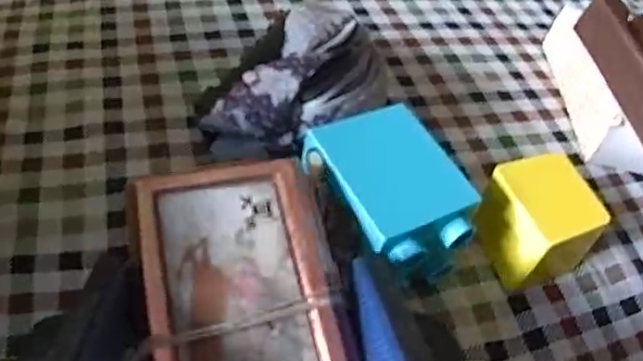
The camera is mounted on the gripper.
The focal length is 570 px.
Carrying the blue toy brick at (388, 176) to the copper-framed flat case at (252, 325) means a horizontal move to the left in the frame.
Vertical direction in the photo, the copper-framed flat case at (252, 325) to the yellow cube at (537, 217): up.
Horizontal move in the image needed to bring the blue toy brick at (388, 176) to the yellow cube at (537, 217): right.
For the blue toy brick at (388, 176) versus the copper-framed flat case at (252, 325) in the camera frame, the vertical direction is up.
